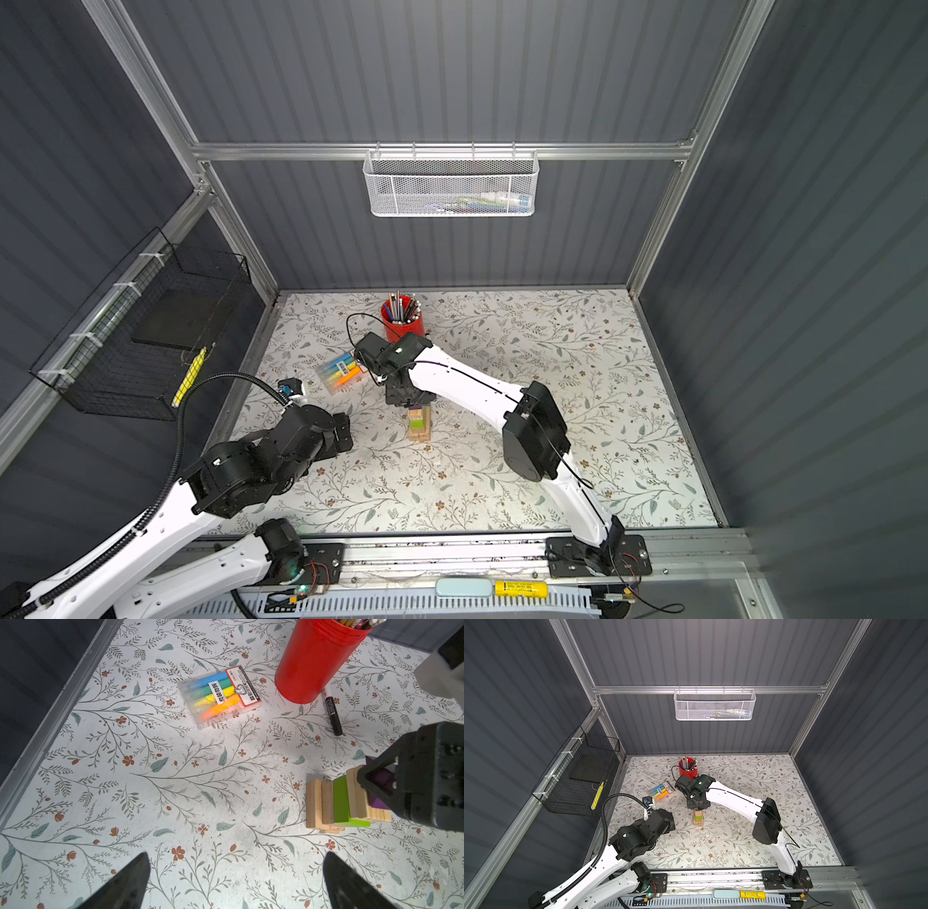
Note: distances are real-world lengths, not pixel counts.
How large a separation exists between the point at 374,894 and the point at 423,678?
189mm

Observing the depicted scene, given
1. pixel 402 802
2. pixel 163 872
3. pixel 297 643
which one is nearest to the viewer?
pixel 402 802

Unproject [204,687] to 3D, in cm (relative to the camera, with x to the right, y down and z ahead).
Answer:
(-5.2, -14.0, 34.2)

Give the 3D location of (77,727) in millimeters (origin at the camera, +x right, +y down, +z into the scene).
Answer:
(-266, -60, 311)

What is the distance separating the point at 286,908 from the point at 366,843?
0.568 feet

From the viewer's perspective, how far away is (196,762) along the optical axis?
313mm

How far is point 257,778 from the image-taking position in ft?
1.034

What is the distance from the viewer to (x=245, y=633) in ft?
1.402

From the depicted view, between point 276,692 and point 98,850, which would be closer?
point 98,850

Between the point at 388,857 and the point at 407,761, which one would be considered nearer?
the point at 407,761

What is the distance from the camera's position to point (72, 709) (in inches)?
12.60

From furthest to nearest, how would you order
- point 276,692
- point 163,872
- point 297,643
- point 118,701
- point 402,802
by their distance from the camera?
point 276,692
point 118,701
point 297,643
point 163,872
point 402,802

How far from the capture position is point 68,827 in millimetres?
262

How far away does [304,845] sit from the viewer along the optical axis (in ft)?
0.942

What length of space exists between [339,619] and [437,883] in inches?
16.88

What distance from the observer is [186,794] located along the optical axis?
0.963 ft

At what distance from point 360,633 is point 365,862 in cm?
33.3

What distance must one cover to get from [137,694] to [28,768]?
0.200 meters

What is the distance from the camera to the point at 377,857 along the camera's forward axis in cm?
29.3

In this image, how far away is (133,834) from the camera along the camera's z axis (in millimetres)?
267

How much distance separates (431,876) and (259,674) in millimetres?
473

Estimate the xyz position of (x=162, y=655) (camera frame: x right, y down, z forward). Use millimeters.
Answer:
(-149, -218, 379)
